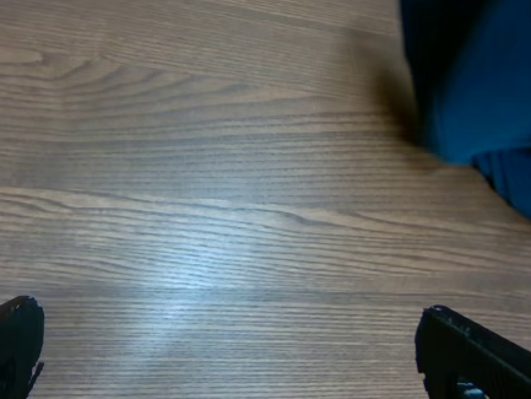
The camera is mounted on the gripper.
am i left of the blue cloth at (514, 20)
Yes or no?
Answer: Yes.
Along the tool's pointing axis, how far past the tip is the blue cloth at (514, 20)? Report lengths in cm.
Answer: Approximately 25 cm.
